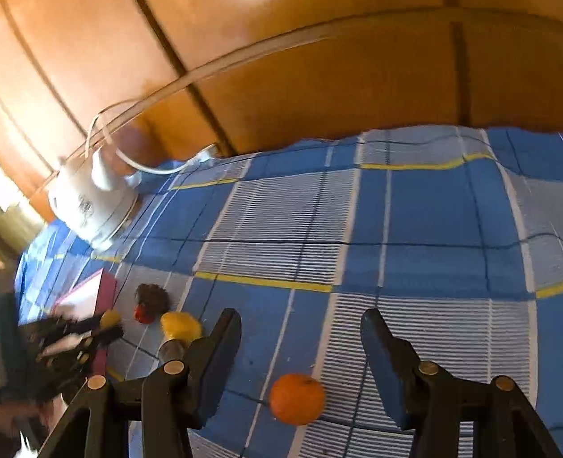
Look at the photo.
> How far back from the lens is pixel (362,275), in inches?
9.0 in
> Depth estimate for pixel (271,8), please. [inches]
10.2 in
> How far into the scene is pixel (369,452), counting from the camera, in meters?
0.134 m
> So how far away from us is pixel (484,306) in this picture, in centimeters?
16.3 cm
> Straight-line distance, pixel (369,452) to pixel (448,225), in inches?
8.0 in
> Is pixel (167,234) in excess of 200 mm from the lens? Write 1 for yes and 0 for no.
1
